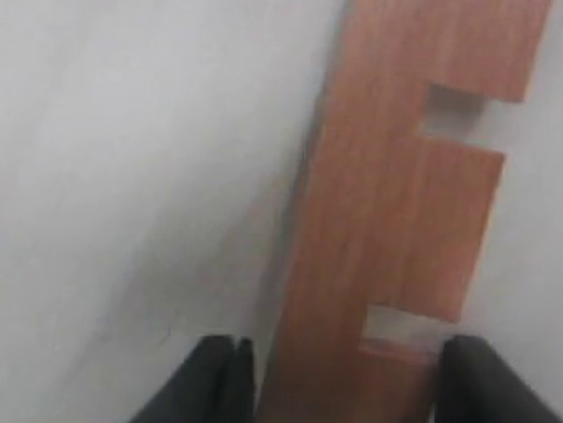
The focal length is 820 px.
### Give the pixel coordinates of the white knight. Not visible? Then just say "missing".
missing

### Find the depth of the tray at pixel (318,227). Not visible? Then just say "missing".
missing

